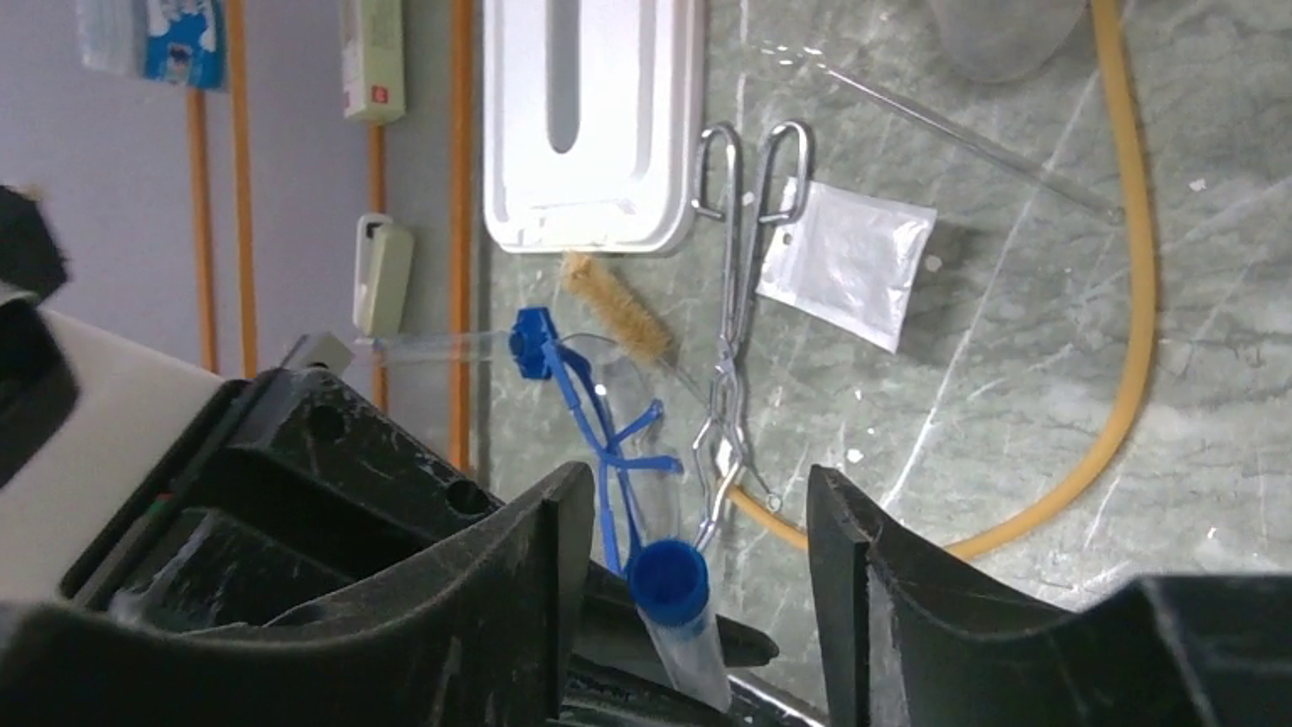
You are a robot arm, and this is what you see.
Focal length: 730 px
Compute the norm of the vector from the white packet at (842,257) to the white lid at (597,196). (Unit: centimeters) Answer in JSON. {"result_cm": 18.3}
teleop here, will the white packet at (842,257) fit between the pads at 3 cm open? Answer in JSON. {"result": false}
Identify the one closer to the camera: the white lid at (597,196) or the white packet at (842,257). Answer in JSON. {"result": "white packet"}
